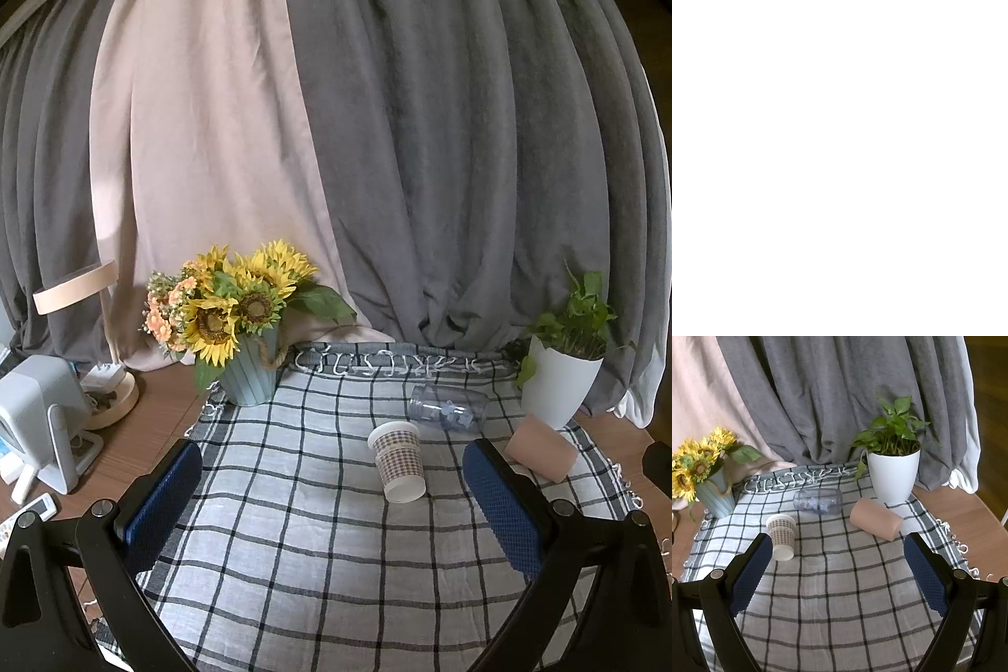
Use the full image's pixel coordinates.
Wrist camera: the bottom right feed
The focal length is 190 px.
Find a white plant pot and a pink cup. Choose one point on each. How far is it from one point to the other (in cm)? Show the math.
White plant pot: at (894, 476), depth ≈ 44.9 cm
Pink cup: at (876, 519), depth ≈ 40.3 cm
Offset across the image ≈ 10.9 cm
Depth offset = 44.9 - 40.3 = 4.6 cm
Total distance = √(offset across the image² + depth offset²) = √(10.9² + 4.6²) = 11.8 cm
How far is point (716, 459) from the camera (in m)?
0.443
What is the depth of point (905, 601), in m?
0.284
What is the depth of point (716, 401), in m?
0.469
